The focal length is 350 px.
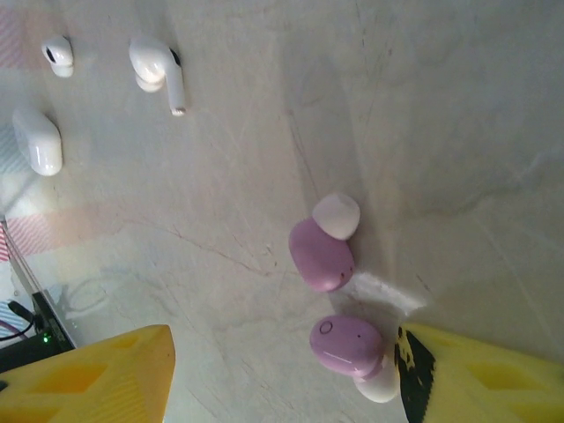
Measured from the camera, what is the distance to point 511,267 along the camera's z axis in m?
0.072

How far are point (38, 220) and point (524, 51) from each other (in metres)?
0.463

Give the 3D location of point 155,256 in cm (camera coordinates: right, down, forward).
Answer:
(-6.8, 2.5, 19.3)

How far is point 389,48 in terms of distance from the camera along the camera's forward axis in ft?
0.262

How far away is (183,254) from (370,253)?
10.4 centimetres

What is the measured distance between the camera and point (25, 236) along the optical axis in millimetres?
475

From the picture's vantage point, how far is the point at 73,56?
213mm

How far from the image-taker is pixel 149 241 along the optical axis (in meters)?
0.194

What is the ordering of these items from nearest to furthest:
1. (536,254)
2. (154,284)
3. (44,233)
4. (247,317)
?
(536,254)
(247,317)
(154,284)
(44,233)

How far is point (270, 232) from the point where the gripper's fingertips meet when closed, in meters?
0.041

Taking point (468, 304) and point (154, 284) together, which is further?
point (154, 284)

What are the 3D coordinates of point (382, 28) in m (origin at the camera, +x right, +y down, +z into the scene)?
(0.024, -0.043, 0.080)

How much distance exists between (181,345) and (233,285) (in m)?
0.076

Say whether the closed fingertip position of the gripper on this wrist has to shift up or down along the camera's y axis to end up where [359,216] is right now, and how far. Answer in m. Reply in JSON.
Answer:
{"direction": "up", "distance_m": 0.034}

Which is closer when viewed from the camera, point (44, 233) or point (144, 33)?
point (144, 33)

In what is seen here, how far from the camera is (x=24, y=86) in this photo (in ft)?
1.020

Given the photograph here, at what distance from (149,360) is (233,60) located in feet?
0.309

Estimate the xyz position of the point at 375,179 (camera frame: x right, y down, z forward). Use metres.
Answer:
(0.025, -0.009, 0.089)

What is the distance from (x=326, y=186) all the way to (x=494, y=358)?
5.7 centimetres

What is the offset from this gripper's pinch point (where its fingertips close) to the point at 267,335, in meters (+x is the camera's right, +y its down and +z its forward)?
(-0.006, 0.013, 0.044)

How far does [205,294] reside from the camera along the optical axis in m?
0.163

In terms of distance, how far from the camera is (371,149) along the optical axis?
8.9 centimetres

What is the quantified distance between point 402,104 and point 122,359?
0.273ft

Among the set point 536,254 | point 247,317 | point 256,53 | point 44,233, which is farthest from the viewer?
point 44,233

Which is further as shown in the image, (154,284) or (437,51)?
(154,284)

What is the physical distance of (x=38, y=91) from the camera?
0.283 m

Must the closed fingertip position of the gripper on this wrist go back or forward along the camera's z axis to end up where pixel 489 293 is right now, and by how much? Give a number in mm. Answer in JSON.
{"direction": "back", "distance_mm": 17}
